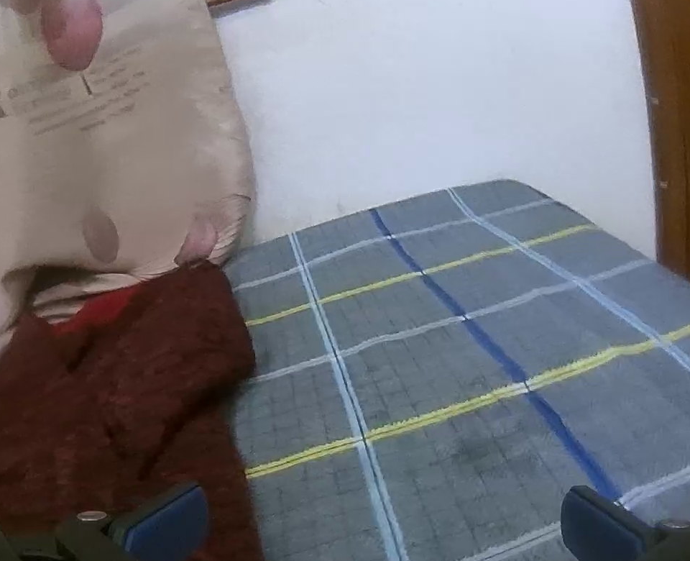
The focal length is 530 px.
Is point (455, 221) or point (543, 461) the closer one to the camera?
point (543, 461)

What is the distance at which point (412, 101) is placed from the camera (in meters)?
0.66

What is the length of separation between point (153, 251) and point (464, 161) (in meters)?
0.42

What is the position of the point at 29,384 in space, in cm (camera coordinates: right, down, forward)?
(-28.5, 8.2, 41.5)

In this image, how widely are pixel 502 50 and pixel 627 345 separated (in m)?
0.48

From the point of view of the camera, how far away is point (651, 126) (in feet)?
2.20

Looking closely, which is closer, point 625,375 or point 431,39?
point 625,375

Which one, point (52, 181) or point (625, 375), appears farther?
point (52, 181)

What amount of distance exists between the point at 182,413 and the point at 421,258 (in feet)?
0.97

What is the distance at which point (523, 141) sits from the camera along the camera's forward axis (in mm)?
680

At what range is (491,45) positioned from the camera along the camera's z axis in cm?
63.5

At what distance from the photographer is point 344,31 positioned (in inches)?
24.43

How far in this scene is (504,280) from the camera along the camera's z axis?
0.45m

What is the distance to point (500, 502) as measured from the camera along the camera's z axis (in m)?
0.23

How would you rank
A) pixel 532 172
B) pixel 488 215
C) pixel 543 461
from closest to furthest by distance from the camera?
pixel 543 461
pixel 488 215
pixel 532 172

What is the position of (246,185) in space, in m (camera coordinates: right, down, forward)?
(-0.122, -0.118, 0.650)

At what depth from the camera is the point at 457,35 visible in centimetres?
62.9

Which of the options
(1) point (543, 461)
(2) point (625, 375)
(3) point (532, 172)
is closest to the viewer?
(1) point (543, 461)

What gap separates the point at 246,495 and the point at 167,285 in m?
0.34

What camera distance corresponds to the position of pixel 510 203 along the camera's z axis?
62.6cm

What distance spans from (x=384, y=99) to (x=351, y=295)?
294mm

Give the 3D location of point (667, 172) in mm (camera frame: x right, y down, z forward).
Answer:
(462, -174, 671)

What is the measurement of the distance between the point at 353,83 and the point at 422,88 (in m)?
0.09
